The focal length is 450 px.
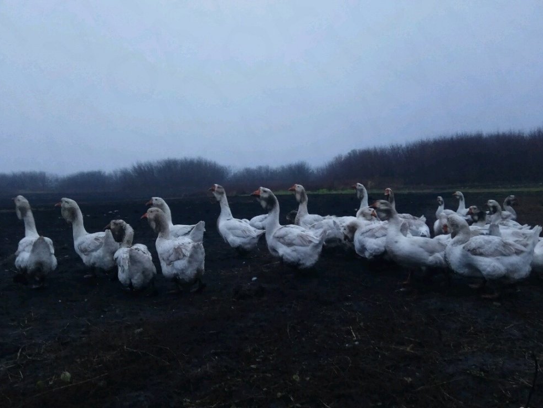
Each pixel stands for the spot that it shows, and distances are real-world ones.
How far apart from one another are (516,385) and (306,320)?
256 cm

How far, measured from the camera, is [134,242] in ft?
39.3

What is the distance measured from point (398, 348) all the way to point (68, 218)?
23.5ft

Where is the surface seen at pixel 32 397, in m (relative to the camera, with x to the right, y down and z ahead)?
(-2.17, 1.76, 4.09)

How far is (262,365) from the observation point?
182 inches

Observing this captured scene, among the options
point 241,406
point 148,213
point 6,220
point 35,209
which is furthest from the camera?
point 35,209

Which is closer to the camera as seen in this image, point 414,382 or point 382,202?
point 414,382

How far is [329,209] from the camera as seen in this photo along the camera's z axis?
1965 cm

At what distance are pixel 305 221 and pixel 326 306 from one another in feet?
16.5

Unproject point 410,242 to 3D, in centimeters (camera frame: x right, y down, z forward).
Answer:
(238, 66, 766)

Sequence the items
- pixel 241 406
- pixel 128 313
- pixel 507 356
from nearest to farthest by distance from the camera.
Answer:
pixel 241 406
pixel 507 356
pixel 128 313

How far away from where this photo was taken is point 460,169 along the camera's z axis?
4423 cm

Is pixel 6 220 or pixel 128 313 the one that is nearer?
pixel 128 313

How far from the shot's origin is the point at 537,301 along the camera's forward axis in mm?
6721

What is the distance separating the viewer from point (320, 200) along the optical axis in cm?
2485

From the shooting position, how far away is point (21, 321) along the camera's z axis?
6285 millimetres

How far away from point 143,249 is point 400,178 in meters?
40.2

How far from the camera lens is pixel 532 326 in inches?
225

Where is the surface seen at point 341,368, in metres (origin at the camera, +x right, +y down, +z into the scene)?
(0.70, 1.66, 4.51)

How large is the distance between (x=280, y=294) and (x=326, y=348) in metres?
2.24

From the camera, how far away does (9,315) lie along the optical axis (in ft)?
21.5

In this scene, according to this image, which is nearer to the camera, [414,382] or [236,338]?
[414,382]

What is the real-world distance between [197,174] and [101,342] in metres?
45.2
